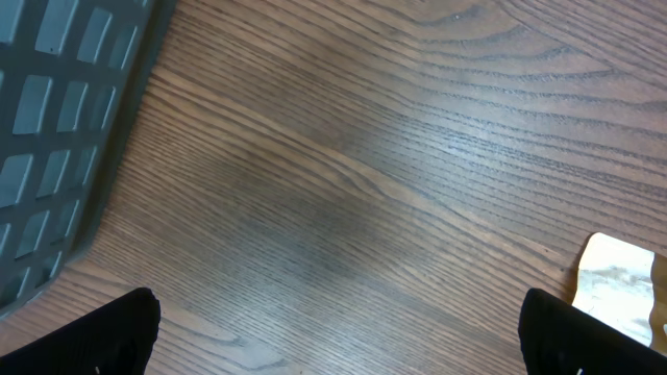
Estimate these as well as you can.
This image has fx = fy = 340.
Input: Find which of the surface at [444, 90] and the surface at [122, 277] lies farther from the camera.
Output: the surface at [122, 277]
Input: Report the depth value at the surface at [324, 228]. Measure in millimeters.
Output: 243 millimeters
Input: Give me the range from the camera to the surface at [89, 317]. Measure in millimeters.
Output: 72 millimeters
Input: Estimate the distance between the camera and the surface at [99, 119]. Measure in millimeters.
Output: 192 millimeters
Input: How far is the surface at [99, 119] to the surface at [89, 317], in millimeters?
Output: 160 millimeters
